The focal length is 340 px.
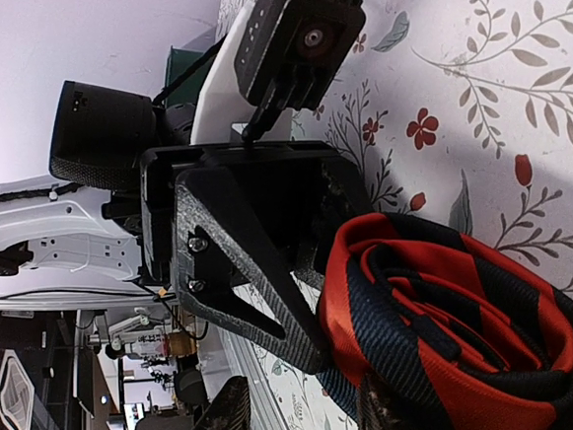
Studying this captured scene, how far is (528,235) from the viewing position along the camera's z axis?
8.2 cm

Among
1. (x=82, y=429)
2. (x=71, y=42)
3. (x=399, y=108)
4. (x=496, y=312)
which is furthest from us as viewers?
(x=82, y=429)

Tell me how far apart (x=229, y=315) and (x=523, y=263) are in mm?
104

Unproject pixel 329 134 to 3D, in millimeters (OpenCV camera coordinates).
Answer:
(25, -47, 192)

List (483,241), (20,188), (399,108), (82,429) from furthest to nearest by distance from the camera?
(82,429) > (20,188) > (399,108) > (483,241)

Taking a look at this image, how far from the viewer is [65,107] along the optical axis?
5.88 inches

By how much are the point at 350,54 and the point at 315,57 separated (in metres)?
0.07

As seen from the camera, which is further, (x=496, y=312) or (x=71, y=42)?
(x=71, y=42)

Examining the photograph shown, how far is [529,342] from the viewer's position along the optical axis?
69 mm

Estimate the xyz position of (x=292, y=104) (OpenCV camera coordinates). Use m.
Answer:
(0.002, -0.043, 0.125)

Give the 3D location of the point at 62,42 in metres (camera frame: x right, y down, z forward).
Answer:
(-0.450, -0.341, 0.510)

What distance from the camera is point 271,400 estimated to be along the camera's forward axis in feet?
1.01

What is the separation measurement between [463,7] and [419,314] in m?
0.11

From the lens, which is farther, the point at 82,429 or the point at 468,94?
the point at 82,429

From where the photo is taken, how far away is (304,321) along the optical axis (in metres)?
0.10

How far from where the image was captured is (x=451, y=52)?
4.11 inches

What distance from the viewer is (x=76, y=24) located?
50.4 centimetres

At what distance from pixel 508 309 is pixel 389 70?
0.367 ft

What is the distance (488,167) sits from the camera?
9.5cm

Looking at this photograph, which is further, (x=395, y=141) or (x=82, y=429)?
(x=82, y=429)

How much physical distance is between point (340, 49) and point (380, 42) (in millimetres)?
46

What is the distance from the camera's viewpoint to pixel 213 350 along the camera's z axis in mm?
613

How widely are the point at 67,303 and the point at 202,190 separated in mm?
862
